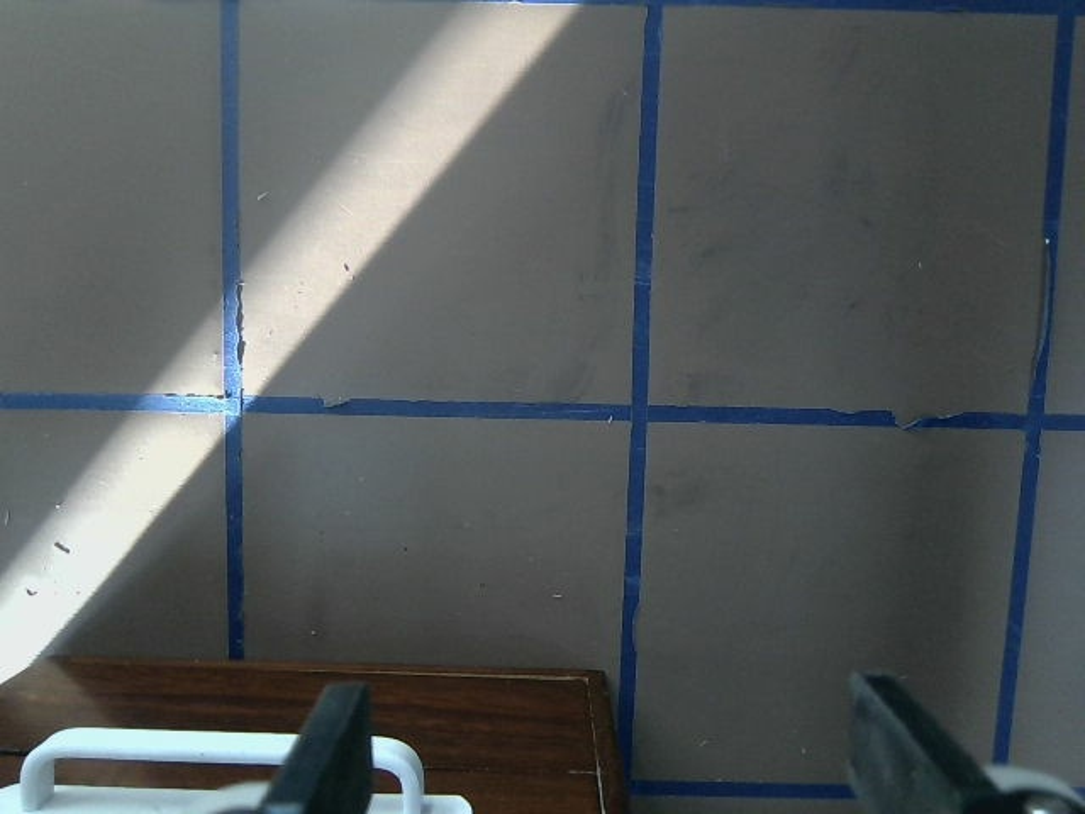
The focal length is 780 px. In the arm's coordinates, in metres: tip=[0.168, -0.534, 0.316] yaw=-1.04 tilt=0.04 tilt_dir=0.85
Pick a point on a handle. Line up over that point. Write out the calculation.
Handle: at (95, 745)
Where the gripper would land: (575, 476)
Offset right in the image ~ -0.204 m
Offset up in the image ~ -0.087 m
Image right, in the arm's axes = (cos(yaw), sin(yaw)) = (cos(-1.04), sin(-1.04)) = (0.506, -0.862)
Image up, in the arm's axes = (-sin(yaw), cos(yaw)) = (0.862, 0.506)
Move = offset right * image right + offset up * image up = -0.204 * (0.506, -0.862) + (-0.087) * (0.862, 0.506) = (-0.178, 0.132) m
New position = tip + move = (0.168, -0.534) + (-0.178, 0.132) = (-0.010, -0.402) m
Distance to move = sqrt((-0.178)**2 + 0.132**2) = 0.222 m
Lined up before moving (within 0.02 m)? 0.222 >= 0.02, so no
